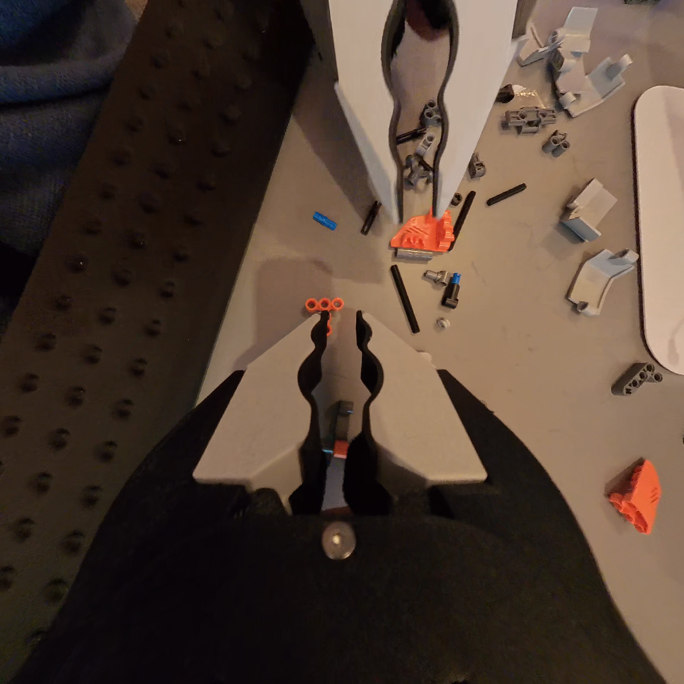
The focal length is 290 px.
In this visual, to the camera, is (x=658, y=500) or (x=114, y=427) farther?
(x=658, y=500)

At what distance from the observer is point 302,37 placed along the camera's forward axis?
0.616ft

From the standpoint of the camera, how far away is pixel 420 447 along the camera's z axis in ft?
0.229

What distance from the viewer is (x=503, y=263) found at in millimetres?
200

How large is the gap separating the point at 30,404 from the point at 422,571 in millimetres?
193

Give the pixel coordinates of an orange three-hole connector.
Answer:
[325,304]

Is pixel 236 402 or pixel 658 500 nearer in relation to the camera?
pixel 236 402

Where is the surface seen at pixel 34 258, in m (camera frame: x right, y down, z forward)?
(-0.169, -0.046, 0.158)

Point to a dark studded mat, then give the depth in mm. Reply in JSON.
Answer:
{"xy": [111, 259], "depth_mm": 154}

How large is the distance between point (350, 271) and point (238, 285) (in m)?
0.072

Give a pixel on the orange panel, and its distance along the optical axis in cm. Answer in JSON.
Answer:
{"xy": [414, 235], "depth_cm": 18.9}

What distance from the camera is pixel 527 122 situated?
0.206 metres

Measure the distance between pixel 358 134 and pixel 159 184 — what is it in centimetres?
11.4

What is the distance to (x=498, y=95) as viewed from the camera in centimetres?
20.8

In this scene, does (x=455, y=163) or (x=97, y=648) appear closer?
(x=97, y=648)

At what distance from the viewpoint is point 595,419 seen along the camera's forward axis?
0.194 metres

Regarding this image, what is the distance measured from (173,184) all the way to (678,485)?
1.225 ft

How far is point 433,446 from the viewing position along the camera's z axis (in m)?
0.070

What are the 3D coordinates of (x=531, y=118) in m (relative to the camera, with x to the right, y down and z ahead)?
(0.136, -0.160, 0.206)

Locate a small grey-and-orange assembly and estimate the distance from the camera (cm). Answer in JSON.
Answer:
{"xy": [338, 444], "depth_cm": 15.6}

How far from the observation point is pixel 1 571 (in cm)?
13.3

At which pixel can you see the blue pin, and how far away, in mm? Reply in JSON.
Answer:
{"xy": [325, 221], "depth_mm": 186}
